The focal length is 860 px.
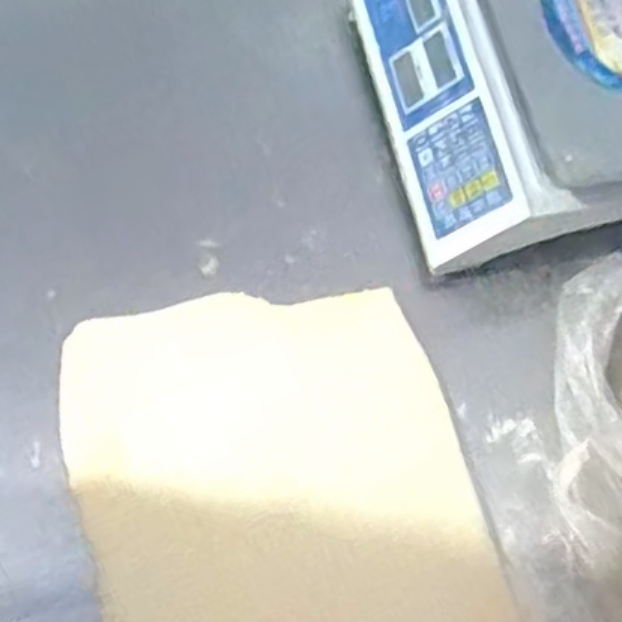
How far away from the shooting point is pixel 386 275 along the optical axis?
79.9 centimetres

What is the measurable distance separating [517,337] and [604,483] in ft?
0.570

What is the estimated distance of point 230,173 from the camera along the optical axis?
83.7 centimetres

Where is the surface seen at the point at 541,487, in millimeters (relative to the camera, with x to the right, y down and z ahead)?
(195, 149, 711)

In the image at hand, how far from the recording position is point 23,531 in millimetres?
698

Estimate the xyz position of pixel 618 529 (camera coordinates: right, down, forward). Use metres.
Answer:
(0.242, 0.171, 0.656)

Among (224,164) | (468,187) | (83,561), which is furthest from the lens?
(224,164)

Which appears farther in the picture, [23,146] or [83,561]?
[23,146]

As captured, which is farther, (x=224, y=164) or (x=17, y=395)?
(x=224, y=164)

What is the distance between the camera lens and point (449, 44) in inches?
32.18

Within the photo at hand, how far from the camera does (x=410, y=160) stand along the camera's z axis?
0.820 m

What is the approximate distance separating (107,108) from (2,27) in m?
0.147

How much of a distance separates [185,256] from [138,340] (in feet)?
0.307

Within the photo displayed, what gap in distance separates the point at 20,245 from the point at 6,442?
186 millimetres

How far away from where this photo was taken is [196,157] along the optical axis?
846 mm

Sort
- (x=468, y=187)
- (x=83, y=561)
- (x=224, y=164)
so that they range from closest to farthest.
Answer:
1. (x=83, y=561)
2. (x=468, y=187)
3. (x=224, y=164)

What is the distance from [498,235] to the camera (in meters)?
0.747

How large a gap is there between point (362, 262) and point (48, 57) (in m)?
0.374

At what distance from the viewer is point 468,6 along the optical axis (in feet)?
2.686

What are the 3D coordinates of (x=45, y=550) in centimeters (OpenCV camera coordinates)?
(-21.7, 19.6, 69.3)

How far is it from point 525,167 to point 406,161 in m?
0.133

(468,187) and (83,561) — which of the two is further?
(468,187)

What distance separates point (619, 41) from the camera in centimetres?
78.7
